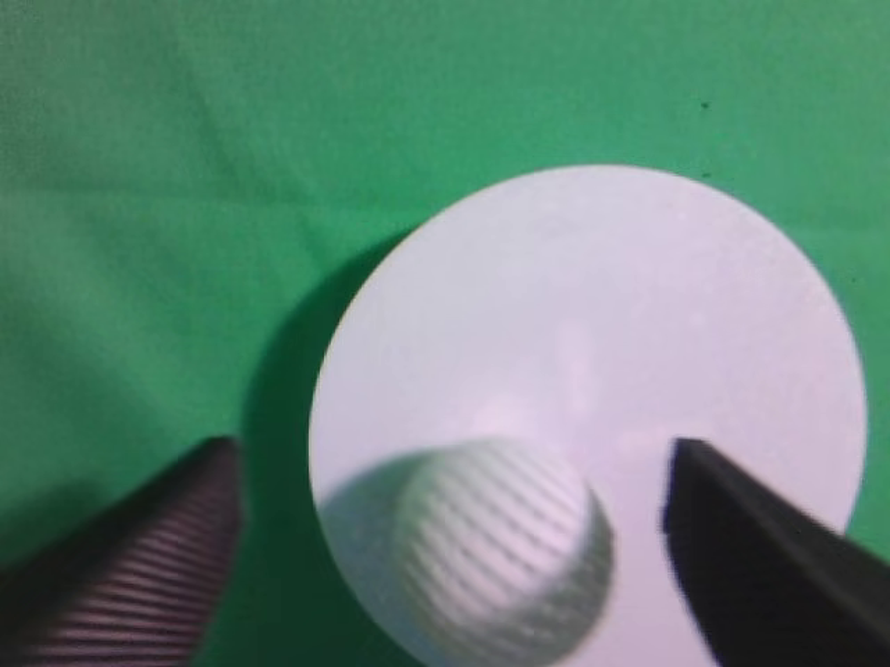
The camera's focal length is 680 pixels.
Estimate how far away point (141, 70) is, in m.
0.170
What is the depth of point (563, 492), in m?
0.105
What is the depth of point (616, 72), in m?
0.158
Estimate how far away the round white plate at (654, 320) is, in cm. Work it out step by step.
True size ≈ 12.2 cm
Opposite edges: (312, 416), (865, 416)
Size in the image = 865 - 312 = 553 px
Depth = focal length * true size / size in the image = 680 * 12.2 / 553 = 15.0 cm
